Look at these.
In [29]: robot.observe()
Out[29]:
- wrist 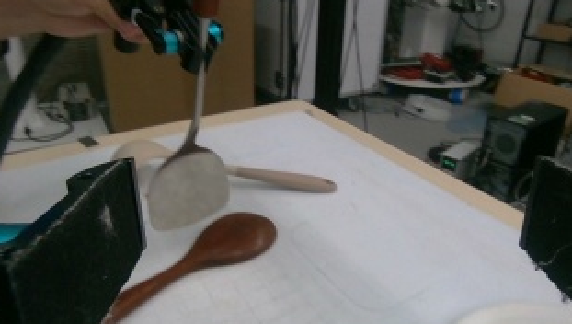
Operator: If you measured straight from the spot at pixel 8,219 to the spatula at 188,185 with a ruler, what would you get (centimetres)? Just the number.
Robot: 25.7
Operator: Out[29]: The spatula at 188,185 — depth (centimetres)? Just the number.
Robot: 35.8
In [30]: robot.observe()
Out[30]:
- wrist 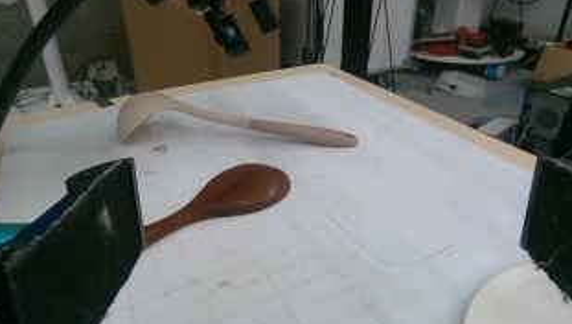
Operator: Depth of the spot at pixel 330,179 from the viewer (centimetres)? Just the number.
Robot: 41.3
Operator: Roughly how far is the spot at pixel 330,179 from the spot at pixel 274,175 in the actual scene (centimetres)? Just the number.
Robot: 5.8
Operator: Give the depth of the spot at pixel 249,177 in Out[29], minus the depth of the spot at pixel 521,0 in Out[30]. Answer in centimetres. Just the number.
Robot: -241.8
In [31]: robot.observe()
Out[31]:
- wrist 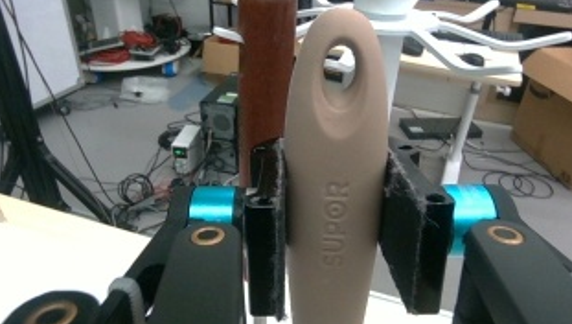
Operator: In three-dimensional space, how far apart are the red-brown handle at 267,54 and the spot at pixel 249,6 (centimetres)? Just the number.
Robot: 1.5
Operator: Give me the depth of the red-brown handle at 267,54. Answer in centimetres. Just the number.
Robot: 12.1
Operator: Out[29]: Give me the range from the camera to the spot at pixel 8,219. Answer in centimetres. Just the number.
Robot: 45.9
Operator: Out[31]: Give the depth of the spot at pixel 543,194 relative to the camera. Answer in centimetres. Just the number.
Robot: 179.8
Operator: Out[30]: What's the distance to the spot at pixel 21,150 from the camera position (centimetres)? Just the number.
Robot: 48.8
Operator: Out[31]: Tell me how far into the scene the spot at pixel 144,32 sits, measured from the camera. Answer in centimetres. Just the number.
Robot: 287.0
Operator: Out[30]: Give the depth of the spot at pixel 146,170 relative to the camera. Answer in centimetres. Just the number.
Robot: 43.8
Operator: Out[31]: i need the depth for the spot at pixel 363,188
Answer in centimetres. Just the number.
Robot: 9.1
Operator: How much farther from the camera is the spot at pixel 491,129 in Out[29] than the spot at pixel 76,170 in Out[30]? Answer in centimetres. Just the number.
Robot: 114.6
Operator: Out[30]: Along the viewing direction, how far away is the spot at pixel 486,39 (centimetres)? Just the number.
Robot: 266.1
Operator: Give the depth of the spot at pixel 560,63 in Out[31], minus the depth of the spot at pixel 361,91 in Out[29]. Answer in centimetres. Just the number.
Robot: -85.1
